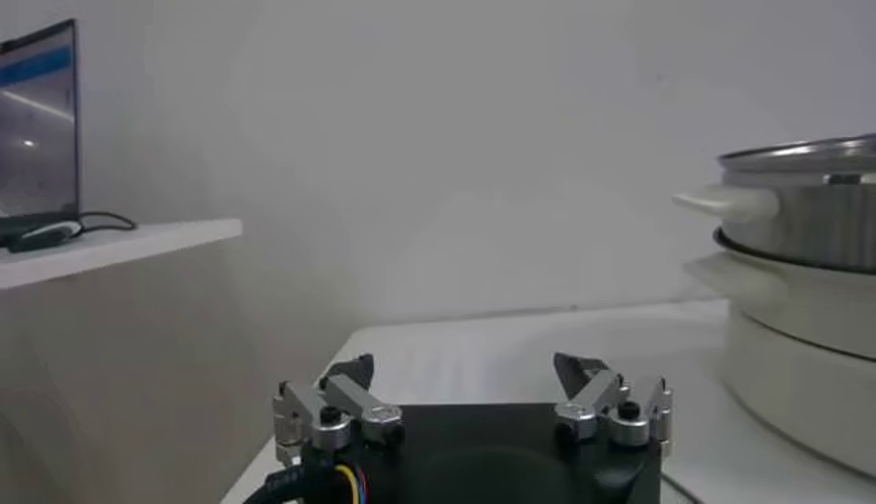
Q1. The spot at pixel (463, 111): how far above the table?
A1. 314 mm.

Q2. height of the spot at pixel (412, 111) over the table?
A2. 326 mm.

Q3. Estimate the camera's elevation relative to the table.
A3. 238 mm.

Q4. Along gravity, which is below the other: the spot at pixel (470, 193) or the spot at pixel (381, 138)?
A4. The spot at pixel (470, 193).

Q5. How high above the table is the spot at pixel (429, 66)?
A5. 381 mm.

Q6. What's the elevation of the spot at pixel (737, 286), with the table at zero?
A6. 123 mm.

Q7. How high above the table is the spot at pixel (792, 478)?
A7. 0 mm.

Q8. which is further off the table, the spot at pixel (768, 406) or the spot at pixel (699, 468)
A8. The spot at pixel (768, 406).

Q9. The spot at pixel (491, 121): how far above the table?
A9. 295 mm.

